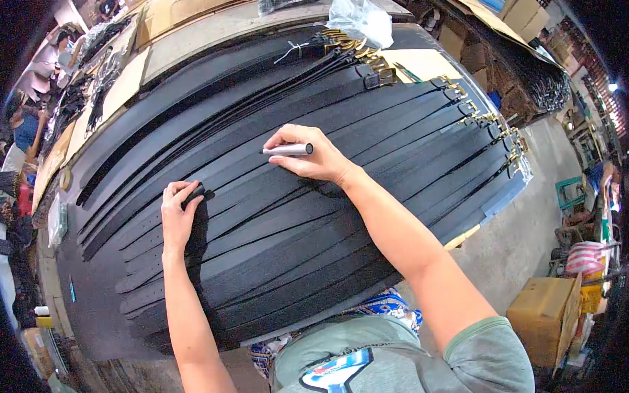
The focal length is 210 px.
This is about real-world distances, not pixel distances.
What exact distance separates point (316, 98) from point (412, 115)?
0.222 metres

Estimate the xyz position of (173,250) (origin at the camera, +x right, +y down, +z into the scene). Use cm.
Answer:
(-23.4, 8.7, 28.5)

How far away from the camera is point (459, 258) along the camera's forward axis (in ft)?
3.613

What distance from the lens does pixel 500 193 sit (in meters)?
0.369

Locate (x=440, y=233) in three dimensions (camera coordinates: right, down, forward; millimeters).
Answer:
(246, 70, 355)

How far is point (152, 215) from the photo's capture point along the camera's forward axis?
36.0 centimetres

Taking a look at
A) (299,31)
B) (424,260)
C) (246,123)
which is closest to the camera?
(424,260)

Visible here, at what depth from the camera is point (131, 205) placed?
1.140 ft

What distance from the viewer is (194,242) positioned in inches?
13.49

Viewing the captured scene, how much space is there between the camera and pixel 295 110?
41.6 cm

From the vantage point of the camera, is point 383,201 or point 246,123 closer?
point 383,201

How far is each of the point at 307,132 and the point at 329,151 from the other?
0.042 metres

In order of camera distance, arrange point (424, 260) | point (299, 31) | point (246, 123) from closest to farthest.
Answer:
point (424, 260)
point (246, 123)
point (299, 31)

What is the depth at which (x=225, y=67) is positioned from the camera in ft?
1.460

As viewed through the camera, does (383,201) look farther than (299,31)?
No

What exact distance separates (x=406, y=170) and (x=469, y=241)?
112.5cm

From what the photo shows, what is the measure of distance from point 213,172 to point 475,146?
1.809ft

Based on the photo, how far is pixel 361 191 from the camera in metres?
0.302

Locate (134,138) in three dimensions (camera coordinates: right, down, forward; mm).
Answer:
(-485, -163, 398)

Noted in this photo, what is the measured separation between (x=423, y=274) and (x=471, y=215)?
21.0 centimetres

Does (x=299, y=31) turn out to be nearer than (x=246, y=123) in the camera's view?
No

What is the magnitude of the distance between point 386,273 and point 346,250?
3.38 inches

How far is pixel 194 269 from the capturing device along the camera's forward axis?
0.316 m
